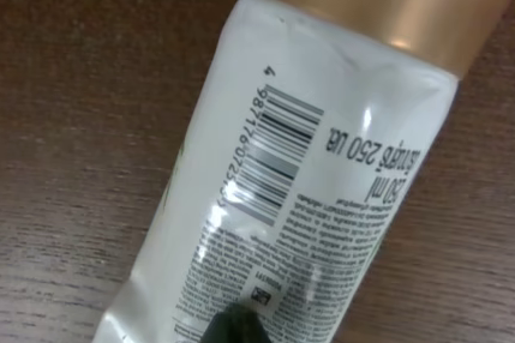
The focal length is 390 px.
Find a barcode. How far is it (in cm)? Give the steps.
Pixel: (289, 118)
Endpoints: (247, 213), (295, 98)
Size in the image = √((295 - 247)² + (213 - 98)²) = 125 px
True size ≈ 2.6 cm
Depth = focal length × true size / size in the image = 390 × 2.6 / 125 = 8.1 cm
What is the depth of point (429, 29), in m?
0.071
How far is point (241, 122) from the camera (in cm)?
8.1
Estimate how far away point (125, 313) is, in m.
0.115
